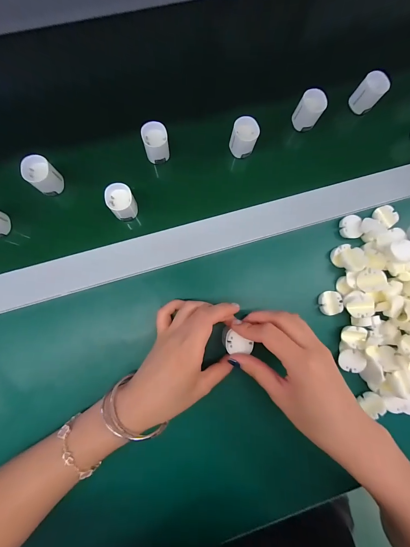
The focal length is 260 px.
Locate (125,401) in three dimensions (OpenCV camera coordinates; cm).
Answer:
(-7.3, 11.8, 23.5)

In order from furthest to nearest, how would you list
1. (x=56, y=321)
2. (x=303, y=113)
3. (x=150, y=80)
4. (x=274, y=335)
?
(x=150, y=80) > (x=303, y=113) > (x=56, y=321) > (x=274, y=335)

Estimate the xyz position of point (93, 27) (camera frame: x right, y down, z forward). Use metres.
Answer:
(-0.223, -0.492, 0.510)

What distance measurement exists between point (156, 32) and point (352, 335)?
2.366 ft

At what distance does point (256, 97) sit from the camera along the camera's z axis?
3.398 ft

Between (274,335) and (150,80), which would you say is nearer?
(274,335)

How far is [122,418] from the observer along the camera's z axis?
9.01 inches

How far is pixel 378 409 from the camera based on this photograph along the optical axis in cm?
27.9

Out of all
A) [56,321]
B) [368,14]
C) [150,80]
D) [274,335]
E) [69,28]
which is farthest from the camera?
[368,14]

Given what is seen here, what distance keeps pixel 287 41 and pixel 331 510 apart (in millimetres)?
1282

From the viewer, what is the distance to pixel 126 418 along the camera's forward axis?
22.9 cm

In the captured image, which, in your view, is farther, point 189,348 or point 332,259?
point 332,259

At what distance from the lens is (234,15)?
2.958 feet

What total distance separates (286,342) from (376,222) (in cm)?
20.0

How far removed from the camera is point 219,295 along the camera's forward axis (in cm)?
32.4

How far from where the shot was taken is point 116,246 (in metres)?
0.297

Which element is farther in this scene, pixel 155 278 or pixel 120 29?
pixel 120 29

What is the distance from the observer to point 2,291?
0.280m

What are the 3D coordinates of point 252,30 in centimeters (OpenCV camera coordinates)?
(17.4, -88.3, 92.8)

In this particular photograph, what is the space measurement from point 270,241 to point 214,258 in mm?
73

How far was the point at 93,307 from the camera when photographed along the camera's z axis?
286 millimetres

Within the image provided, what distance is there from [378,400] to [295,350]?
15.8cm

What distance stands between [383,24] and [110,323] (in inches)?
43.97
